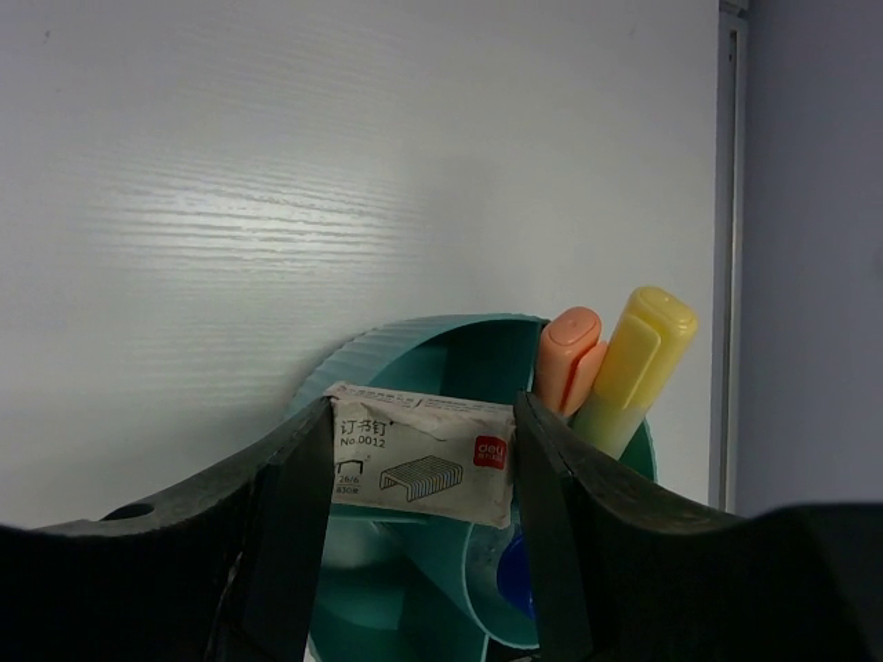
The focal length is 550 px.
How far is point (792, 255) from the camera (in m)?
0.395
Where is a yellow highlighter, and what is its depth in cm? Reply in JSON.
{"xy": [657, 324], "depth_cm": 17.5}
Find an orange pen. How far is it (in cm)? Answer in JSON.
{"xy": [571, 350], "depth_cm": 18.3}
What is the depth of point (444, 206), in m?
0.285
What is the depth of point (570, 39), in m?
0.320
